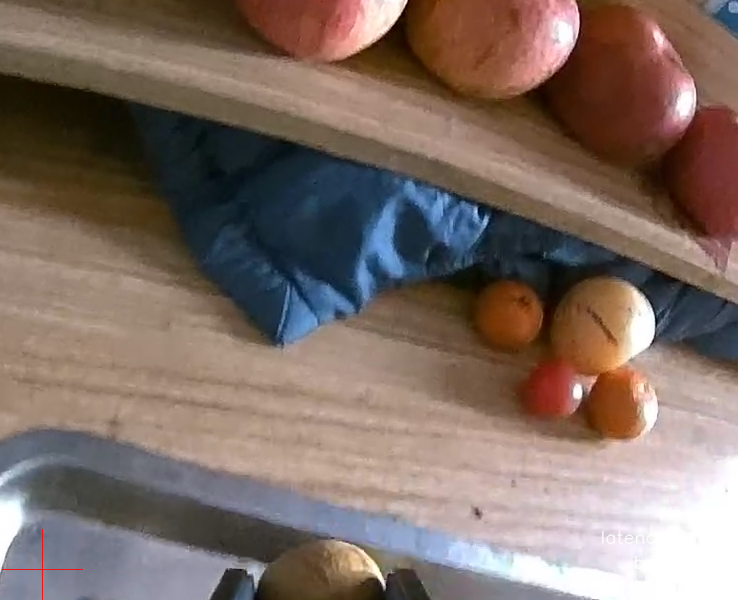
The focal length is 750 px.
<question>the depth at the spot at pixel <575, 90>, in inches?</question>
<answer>11.7</answer>
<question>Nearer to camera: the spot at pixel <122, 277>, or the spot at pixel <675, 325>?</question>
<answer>spot at pixel <122, 277></answer>
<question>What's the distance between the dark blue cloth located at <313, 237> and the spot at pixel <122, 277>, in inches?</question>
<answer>2.7</answer>
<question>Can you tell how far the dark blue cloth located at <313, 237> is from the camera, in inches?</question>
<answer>10.4</answer>
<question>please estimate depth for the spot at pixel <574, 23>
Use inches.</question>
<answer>10.6</answer>
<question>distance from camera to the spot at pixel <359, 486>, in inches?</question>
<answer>9.6</answer>
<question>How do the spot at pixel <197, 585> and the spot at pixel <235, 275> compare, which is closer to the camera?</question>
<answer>spot at pixel <197, 585></answer>
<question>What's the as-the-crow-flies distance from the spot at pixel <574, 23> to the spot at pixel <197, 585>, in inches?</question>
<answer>9.5</answer>
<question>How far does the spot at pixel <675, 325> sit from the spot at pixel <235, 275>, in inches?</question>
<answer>8.7</answer>
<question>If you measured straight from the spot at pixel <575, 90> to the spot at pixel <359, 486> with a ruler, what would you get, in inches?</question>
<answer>7.3</answer>
